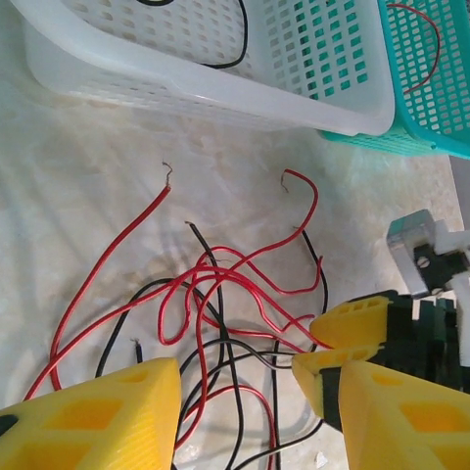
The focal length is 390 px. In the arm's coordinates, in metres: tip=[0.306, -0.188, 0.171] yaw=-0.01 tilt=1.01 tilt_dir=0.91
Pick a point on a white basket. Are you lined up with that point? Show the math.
White basket: pixel (129, 53)
Where the gripper would land, going straight down: (56, 362)
Offset right in the image ≈ -0.022 m, ignoring height (the point only appears right of the landing spot because of the viewpoint)
Offset up in the image ≈ 0.114 m
Image right, in the arm's axes = (cos(yaw), sin(yaw)) = (cos(-0.01), sin(-0.01)) = (1.000, -0.010)
Image up, in the arm's axes = (-sin(yaw), cos(yaw)) = (0.010, 1.000)
Move = offset right × image right + offset up × image up = -0.022 × (1.000, -0.010) + 0.114 × (0.010, 1.000) = (-0.021, 0.114) m
Goal = tip + move = (0.306, -0.188) + (-0.021, 0.114) = (0.285, -0.074) m
Length of the move = √((-0.021)² + 0.114²) = 0.116 m
Lined up (within 0.02 m)? 0.116 ≥ 0.02, so no
